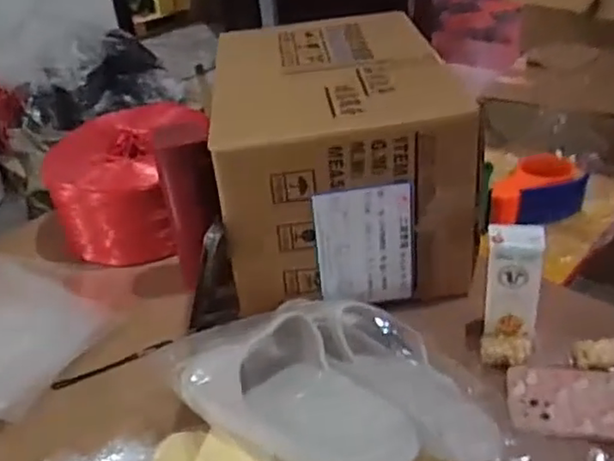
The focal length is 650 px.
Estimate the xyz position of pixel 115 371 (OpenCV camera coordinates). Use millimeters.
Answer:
(-218, 160, 736)

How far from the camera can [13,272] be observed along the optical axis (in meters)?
0.919

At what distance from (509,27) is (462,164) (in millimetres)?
2152

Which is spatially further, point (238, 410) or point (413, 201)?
point (413, 201)

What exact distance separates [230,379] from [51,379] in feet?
0.912

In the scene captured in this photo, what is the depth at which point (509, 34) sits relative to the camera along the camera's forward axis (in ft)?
8.593

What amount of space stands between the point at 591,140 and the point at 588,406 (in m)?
0.474

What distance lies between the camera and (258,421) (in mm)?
538

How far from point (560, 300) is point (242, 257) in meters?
0.402

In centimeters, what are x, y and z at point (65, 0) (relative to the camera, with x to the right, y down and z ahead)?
(-90.3, -86.1, 239.3)

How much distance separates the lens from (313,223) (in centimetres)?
70.2

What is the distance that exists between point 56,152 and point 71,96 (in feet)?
4.815

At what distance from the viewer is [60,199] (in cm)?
89.0

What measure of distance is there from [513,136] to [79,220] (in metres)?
0.661

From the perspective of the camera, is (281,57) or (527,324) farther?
(281,57)

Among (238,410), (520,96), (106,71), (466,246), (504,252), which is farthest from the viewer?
(106,71)

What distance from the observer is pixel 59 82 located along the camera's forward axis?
7.473ft

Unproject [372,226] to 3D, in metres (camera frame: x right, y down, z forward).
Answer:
(0.071, -0.005, 0.706)

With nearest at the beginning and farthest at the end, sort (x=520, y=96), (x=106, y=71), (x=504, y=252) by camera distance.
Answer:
(x=504, y=252) → (x=520, y=96) → (x=106, y=71)

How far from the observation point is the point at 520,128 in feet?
3.258

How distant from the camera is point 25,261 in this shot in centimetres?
94.2

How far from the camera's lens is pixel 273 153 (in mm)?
656

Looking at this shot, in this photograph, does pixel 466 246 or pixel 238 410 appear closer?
pixel 238 410
